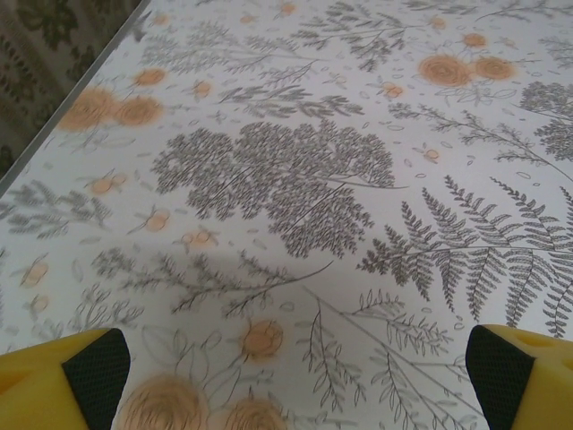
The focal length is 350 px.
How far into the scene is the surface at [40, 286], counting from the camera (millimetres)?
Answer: 186 mm
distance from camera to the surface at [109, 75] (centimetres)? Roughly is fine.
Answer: 28 cm
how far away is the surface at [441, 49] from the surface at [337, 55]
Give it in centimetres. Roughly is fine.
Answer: 9 cm
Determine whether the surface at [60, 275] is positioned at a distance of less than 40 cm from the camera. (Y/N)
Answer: Y
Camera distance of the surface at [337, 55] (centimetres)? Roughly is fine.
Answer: 29 cm
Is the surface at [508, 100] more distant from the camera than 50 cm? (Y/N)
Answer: N
